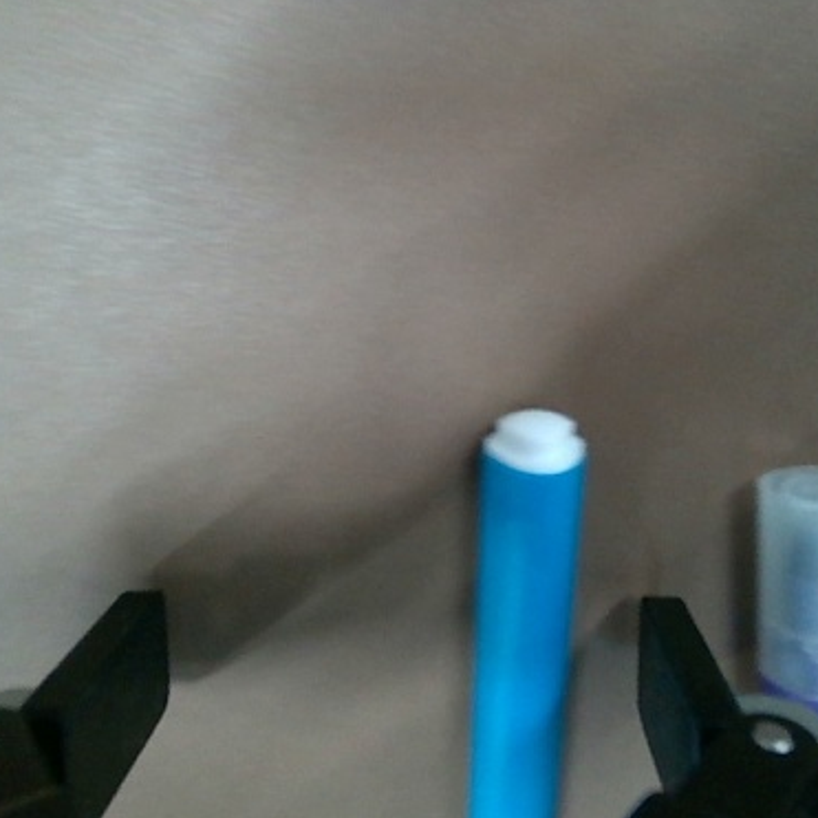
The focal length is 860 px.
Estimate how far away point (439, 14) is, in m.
0.129
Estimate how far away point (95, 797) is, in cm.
12.1
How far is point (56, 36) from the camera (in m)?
0.129
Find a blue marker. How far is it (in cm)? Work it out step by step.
Location: (534, 450)
Endpoints: (478, 621), (570, 625)
Size in pixels = √((570 − 478)² + (625 − 621)²) = 92 px
Physical size ≈ 1.5 cm
Distance = focal length × physical size / size in pixels = 860 × 1.5 / 92 = 14.0 cm
